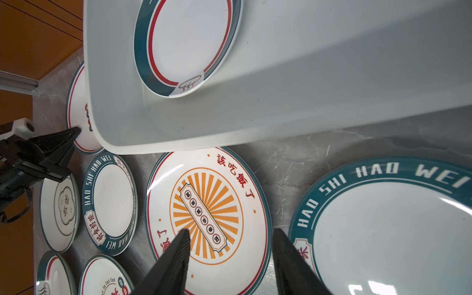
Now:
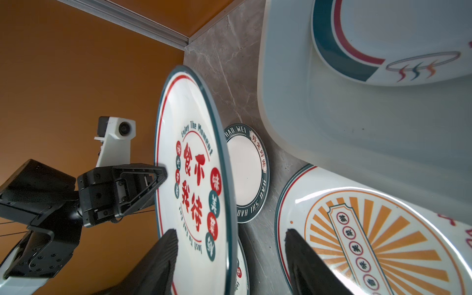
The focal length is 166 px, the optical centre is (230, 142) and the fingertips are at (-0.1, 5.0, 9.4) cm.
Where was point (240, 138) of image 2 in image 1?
[108, 167]
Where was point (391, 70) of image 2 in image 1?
[180, 88]
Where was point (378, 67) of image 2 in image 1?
[175, 87]
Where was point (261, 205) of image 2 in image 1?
[135, 221]
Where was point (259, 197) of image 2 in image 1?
[133, 215]
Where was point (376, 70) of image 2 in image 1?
[174, 89]
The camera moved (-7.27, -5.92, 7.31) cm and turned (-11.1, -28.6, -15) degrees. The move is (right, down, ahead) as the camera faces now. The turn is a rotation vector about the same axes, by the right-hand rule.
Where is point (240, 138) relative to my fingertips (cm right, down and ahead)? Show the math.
Match in image 1: (108, 167)
Lens distortion: small
Corrected for the turn = (108, 167) rotated by (11.1, 28.6, 15) degrees = (209, 116)
Disparity in x = 209 - 240 = -31 px
Pixels from centre = 209 - 230 = -21 px
Depth = (focal length * move right - pixels from centre * move ahead) / disparity = (166 * (-7.27) - (-21) * 7.31) / (-31) = (-1206.82 - (-153.51)) / (-31) = -1053.31 / (-31) = 34.0 cm
Right of the camera = (x - centre x) * depth / focal length = (240 - 230) * 34.0 / 166 = 2.0 cm
Down from the camera = (y - centre y) * depth / focal length = (138 - 142) * 34.0 / 166 = -0.8 cm
Offset = (right, down, depth) - fingertips = (2.0, -0.8, 34.0) - (-0.1, 5.0, 9.4) = (2.1, -5.8, 24.6) cm
Is that point where the fingertips would close? no
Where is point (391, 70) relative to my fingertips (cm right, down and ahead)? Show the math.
Match in image 1: (180, 88)
Lens distortion: small
Corrected for the turn = (180, 88) rotated by (11.1, 28.6, 15) degrees = (285, 48)
Disparity in x = 285 - 391 = -106 px
Pixels from centre = 285 - 230 = 55 px
Depth = (focal length * move right - pixels from centre * move ahead) / disparity = (166 * (-7.27) - 55 * 7.31) / (-106) = (-1206.82 - 402.05) / (-106) = -1608.87 / (-106) = 15.2 cm
Right of the camera ≈ 14.8 cm
Down from the camera ≈ -6.2 cm
Offset = (right, down, depth) - fingertips = (14.8, -6.2, 15.2) - (-0.1, 5.0, 9.4) = (14.9, -11.2, 5.8) cm
Is that point where the fingertips would close? no
